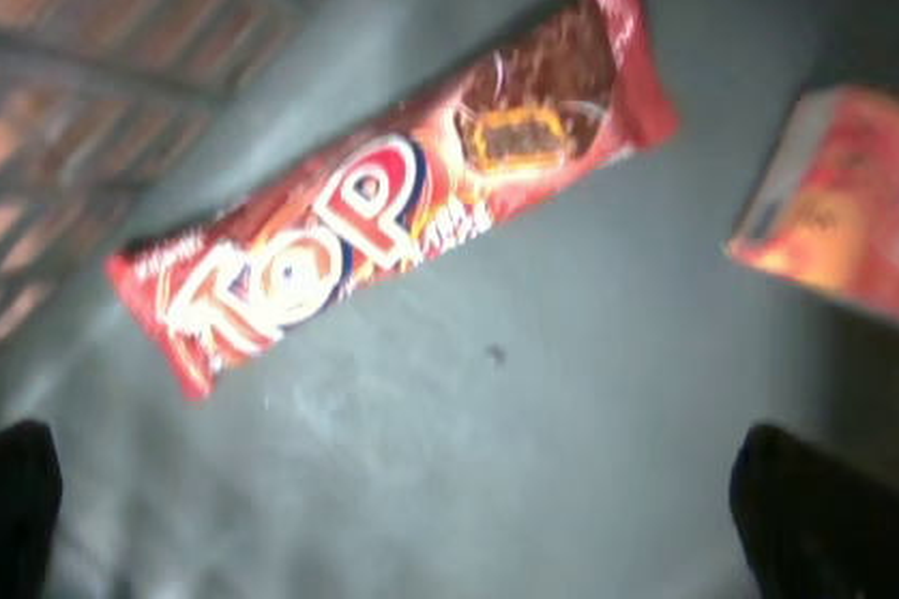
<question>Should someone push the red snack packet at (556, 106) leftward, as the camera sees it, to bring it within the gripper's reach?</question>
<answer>yes</answer>
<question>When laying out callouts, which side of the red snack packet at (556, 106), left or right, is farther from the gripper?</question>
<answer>right</answer>
